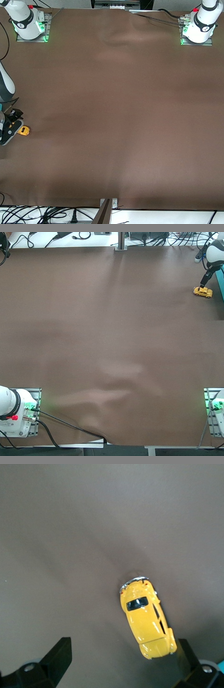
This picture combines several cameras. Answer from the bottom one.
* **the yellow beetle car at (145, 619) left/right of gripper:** right
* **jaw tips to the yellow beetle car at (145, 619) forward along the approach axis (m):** 0.049
